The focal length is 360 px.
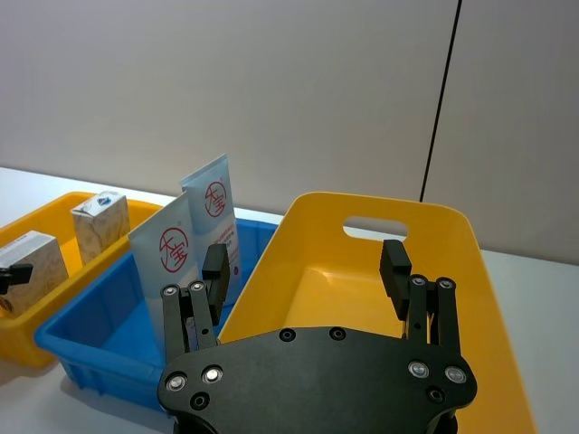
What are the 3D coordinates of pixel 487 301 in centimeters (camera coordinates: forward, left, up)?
(27.2, -15.1, -6.6)

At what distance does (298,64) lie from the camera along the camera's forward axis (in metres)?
0.511

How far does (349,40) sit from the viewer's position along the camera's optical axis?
1.557ft

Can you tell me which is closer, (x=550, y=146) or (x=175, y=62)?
(x=550, y=146)

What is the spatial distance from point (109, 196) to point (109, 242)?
62mm

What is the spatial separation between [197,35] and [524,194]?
53.4 cm

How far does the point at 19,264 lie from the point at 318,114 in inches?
16.30

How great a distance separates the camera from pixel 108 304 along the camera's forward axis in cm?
39.3

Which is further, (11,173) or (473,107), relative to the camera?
(11,173)

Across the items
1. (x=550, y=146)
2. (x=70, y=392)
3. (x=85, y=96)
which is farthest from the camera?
(x=85, y=96)

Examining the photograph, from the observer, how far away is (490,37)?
42.5 centimetres

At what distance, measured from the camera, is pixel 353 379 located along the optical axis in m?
0.107

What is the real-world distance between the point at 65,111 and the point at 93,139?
7.3cm

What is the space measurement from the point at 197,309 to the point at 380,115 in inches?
17.49

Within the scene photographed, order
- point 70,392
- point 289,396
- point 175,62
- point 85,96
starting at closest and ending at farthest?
point 289,396
point 70,392
point 175,62
point 85,96

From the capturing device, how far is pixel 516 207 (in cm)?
51.6

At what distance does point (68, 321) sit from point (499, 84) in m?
0.560

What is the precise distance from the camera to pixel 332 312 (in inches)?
17.50

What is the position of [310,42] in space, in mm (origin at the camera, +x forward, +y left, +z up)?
(491, -27, 241)

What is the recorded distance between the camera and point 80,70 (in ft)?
2.075

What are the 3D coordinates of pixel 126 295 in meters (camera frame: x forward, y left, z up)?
(0.420, 0.196, -0.095)

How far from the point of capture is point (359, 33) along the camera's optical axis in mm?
467

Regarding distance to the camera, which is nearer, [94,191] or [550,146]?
[550,146]
